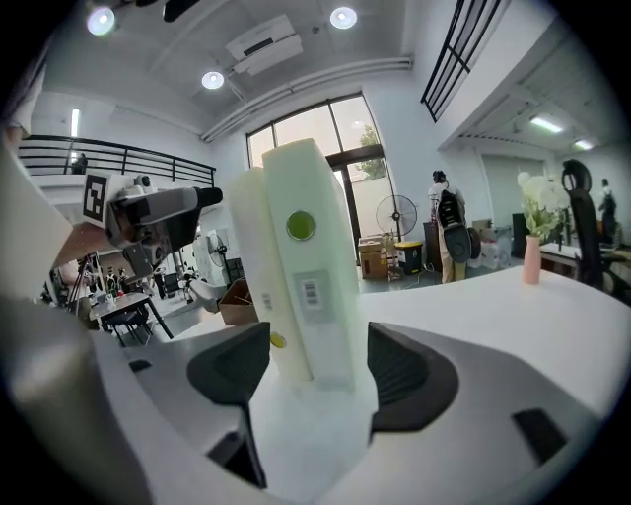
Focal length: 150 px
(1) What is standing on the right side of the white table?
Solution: A pink vase with white flowers
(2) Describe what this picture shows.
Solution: A gripper's black fingers are around a pale green box-like object over a white table, in a large bright room with a tall window, a standing fan and people in the background.
(3) Depth order question: does the spot at (363, 376) come after the boxes at pixel (297, 265) going away from the camera? Answer yes or no.
Solution: yes
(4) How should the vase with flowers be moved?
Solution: Gently, keeping it upright
